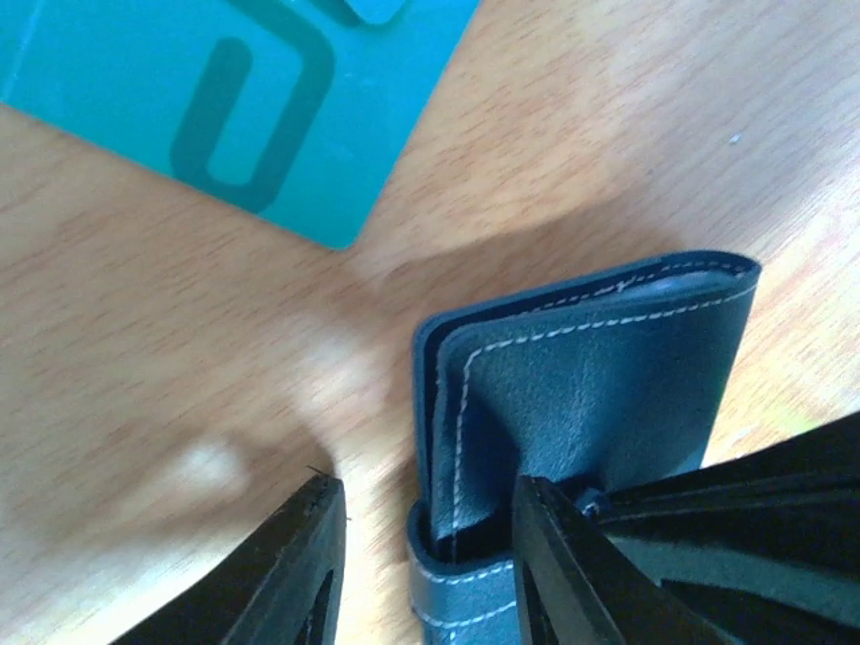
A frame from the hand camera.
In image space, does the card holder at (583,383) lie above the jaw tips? Yes
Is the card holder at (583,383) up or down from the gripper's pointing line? Up
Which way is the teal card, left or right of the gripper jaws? Left
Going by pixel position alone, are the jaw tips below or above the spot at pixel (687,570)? Above
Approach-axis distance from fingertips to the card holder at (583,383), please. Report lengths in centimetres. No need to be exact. About 1 centimeter
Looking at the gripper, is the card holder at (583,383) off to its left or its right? Right
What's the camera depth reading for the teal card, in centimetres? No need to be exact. About 6 centimeters
